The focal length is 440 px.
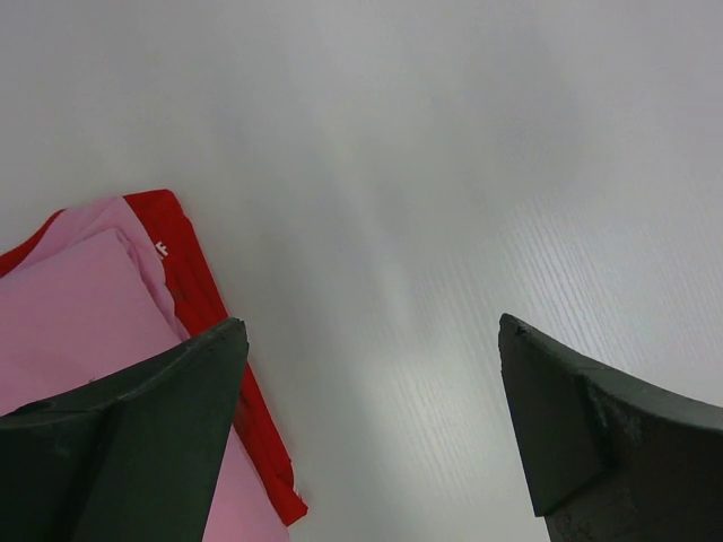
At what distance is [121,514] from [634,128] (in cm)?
33.9

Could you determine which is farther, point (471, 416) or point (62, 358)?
point (471, 416)

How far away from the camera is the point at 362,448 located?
0.940 ft

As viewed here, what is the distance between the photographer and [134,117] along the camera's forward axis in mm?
289

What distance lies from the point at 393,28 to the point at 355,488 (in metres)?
0.304

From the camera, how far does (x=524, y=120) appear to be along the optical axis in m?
0.292

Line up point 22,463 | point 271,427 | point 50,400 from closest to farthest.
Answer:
point 22,463 < point 50,400 < point 271,427

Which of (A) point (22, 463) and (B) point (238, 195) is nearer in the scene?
(A) point (22, 463)

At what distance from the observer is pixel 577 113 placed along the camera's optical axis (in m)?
0.292

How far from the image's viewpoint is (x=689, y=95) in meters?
0.293

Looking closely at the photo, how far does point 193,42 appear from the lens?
29.0 cm

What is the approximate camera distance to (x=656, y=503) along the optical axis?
0.066 meters

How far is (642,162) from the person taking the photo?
29.2 centimetres

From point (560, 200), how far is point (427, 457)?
191 millimetres

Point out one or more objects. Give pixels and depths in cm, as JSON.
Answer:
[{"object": "red shirt", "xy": [191, 282], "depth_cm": 27.4}, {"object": "pink shirt", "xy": [68, 329], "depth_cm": 24.1}]

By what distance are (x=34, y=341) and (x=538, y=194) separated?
1.031 feet

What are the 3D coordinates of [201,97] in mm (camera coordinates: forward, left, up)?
(290, 109, 115)

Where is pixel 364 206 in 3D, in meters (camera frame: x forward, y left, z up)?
(0.289, 0.002, 0.043)
